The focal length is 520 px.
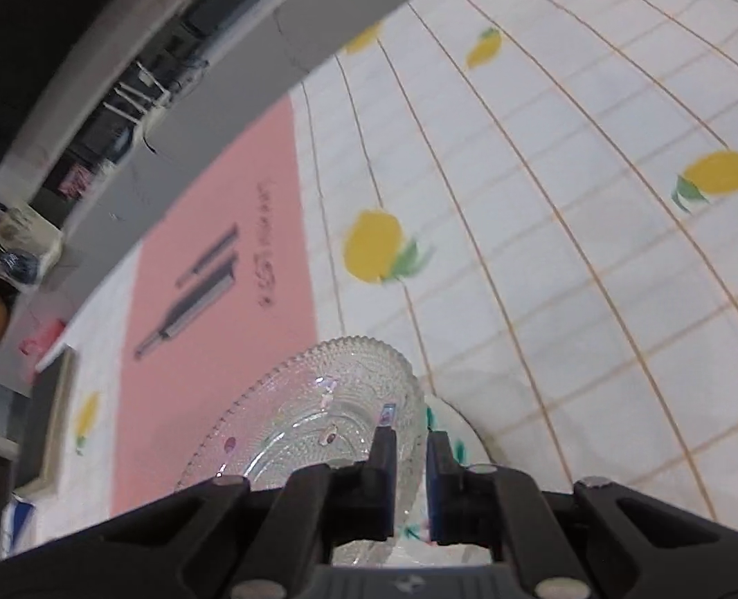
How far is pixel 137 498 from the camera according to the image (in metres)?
0.399

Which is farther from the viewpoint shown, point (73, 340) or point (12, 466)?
point (12, 466)

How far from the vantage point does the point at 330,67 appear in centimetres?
53.0

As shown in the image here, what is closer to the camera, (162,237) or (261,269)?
(261,269)

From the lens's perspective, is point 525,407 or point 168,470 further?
point 168,470

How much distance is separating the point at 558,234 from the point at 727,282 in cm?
9.2

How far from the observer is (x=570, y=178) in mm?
263

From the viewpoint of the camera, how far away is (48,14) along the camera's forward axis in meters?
1.226

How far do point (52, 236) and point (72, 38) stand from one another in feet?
2.751

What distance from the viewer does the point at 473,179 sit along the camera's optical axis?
1.019 feet

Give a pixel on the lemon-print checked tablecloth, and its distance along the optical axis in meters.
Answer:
(628, 270), 0.217 meters

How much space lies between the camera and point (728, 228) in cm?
19.1

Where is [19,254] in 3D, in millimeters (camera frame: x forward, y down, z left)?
(1801, -199, 1461)

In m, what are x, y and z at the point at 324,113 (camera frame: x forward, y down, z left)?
(0.482, -0.181, 0.046)

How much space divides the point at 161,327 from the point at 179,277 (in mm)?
58

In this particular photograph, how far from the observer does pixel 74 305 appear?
1.902 meters

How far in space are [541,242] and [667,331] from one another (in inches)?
3.38

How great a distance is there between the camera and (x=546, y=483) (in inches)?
7.79
